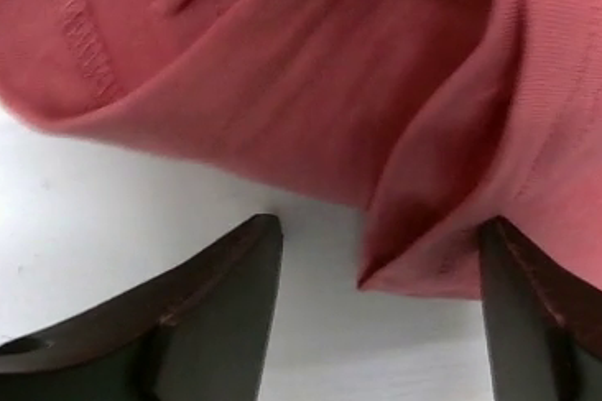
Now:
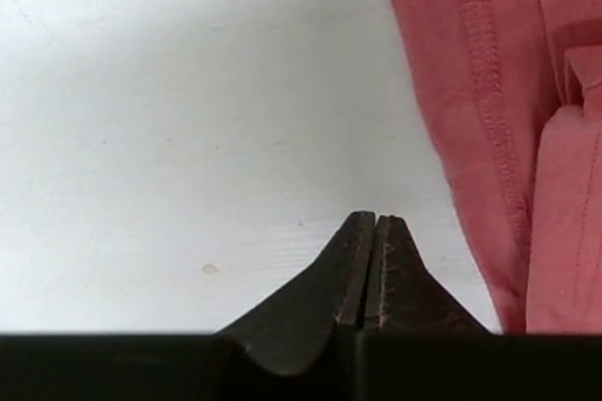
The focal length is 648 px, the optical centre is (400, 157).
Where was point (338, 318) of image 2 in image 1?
on the gripper
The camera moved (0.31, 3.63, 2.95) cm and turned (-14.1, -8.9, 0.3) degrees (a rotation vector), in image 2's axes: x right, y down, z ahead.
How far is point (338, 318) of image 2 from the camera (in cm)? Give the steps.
Match in image 1: it moves with the camera, so can't triangulate
Depth by eye ≈ 8.6 cm
